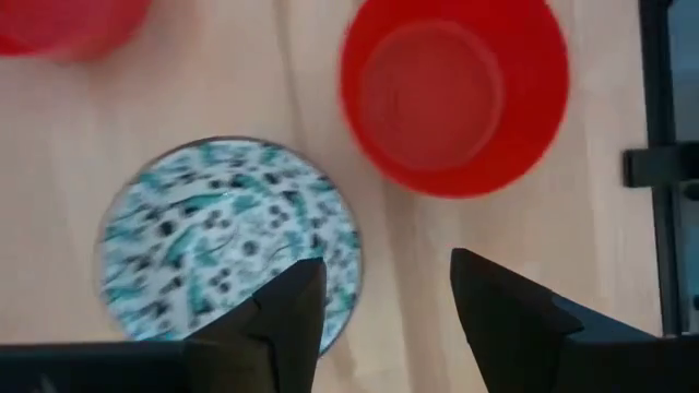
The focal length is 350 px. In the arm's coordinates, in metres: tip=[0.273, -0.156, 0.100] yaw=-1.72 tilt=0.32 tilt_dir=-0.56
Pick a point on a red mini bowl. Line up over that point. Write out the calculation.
Red mini bowl: at (454, 64)
Spot straight below the gripper: (345, 219)
Gap right in the picture ~ 0.068 m
Gap up in the picture ~ 0.097 m
Picture right, in the arm's axes = (cos(yaw), sin(yaw)) = (cos(-1.72), sin(-1.72)) = (-0.149, -0.989)
Picture up, in the arm's axes = (-sin(yaw), cos(yaw)) = (0.989, -0.149)
Move = gap right * picture right + gap up * picture up = 0.068 * (-0.149, -0.989) + 0.097 * (0.989, -0.149) = (0.086, -0.082) m
New position = tip + move = (0.273, -0.156) + (0.086, -0.082) = (0.359, -0.238) m
Length of the move = sqrt(0.086**2 + (-0.082)**2) = 0.119 m
Already lined up (within 0.02 m)? 0.119 >= 0.02, so no
